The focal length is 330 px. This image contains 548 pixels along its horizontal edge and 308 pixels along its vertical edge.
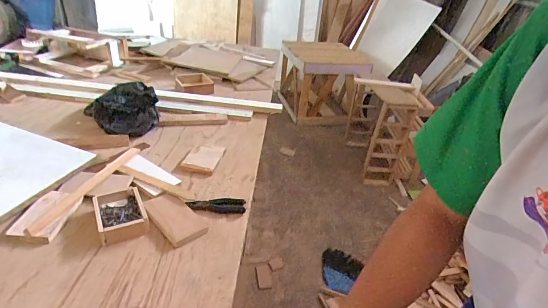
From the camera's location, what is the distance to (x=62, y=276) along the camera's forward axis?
623mm

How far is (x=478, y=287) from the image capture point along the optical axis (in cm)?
36.5

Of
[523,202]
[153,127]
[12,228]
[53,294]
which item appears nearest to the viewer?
[523,202]

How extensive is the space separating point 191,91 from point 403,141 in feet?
4.607

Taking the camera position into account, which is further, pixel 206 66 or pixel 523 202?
pixel 206 66

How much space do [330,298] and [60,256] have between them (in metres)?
1.141

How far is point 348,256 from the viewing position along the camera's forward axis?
66.30 inches

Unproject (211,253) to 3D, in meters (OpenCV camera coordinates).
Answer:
(-0.133, 0.214, 0.704)

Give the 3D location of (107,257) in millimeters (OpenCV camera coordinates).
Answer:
(-334, 208, 660)

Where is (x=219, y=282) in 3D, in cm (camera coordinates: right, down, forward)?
(-10.7, 25.0, 63.9)

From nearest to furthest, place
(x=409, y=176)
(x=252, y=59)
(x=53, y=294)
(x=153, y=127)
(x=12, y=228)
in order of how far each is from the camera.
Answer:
(x=53, y=294)
(x=12, y=228)
(x=153, y=127)
(x=252, y=59)
(x=409, y=176)

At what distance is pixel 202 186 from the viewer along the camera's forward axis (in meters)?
0.885

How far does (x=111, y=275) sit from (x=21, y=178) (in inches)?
14.71

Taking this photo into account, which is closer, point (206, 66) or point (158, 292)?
point (158, 292)

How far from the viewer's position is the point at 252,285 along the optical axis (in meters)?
1.496

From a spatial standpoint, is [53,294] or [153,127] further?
[153,127]

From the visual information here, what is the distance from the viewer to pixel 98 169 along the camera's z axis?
0.885m

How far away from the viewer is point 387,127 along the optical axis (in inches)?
85.77

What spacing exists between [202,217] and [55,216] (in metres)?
0.320

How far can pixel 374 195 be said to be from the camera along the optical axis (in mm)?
2140

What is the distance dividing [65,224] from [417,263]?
27.49 inches

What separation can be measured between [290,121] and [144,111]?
5.832ft

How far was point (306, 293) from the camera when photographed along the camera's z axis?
1499 mm
